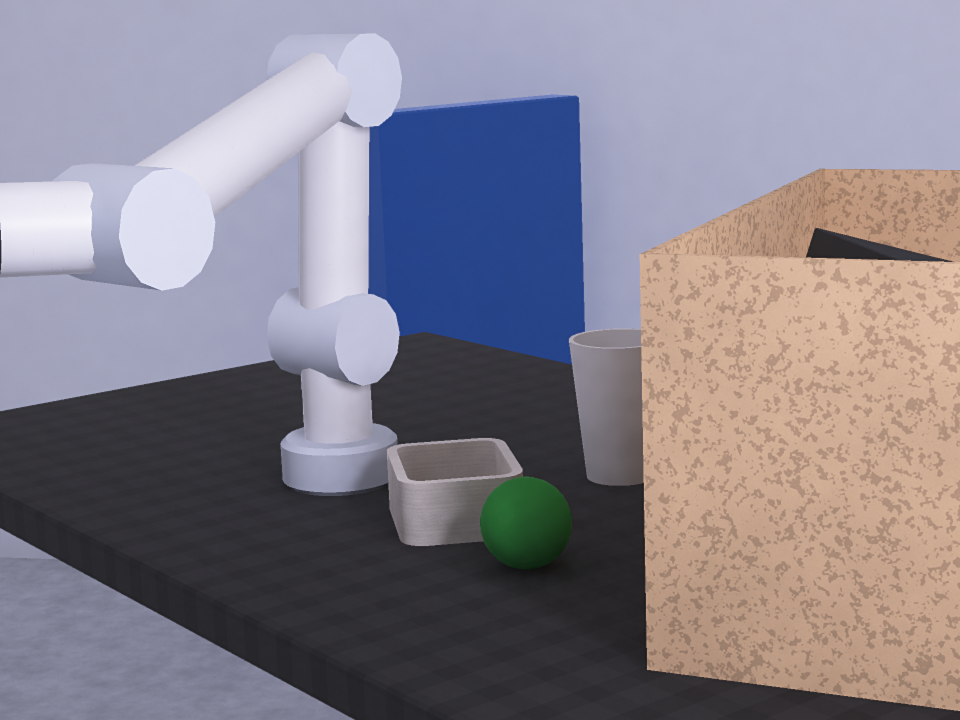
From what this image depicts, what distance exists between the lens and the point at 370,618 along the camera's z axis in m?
1.00

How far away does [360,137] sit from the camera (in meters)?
1.23

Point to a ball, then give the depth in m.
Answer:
[526, 523], 1.048 m

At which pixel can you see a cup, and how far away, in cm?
(610, 403), 122.9 cm

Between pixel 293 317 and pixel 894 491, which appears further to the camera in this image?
pixel 293 317

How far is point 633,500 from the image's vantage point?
121.1 centimetres

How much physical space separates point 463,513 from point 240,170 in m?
0.27

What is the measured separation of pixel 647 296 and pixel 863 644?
0.20 meters

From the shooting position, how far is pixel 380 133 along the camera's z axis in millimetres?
3027

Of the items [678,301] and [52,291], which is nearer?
[678,301]

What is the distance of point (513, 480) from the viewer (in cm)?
107.0

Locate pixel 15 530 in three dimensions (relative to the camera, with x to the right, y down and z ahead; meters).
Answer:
(-0.339, 0.124, 1.275)

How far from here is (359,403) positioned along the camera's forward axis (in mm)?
1256

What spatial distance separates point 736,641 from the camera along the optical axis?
0.89m

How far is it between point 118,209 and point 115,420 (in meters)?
0.61

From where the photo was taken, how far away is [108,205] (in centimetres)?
91.4

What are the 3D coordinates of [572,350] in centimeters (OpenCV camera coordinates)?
(6.6, -0.7, 124.1)

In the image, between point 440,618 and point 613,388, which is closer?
point 440,618

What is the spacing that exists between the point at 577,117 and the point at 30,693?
146.7cm
